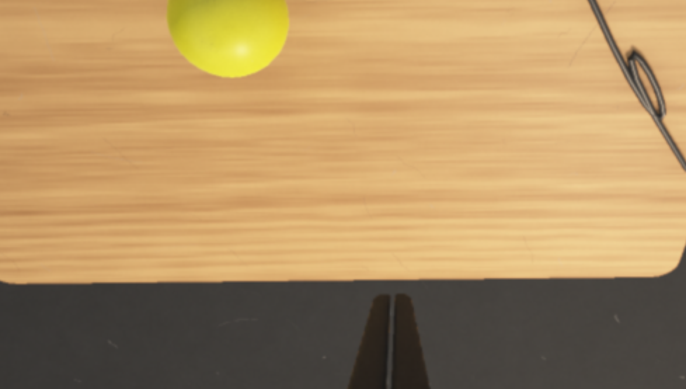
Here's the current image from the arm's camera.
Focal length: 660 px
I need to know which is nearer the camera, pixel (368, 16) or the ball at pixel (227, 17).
I'd say the ball at pixel (227, 17).

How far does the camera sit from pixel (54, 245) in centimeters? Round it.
I'd estimate 39 cm.

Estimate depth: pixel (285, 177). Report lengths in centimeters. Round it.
Approximately 34 cm.

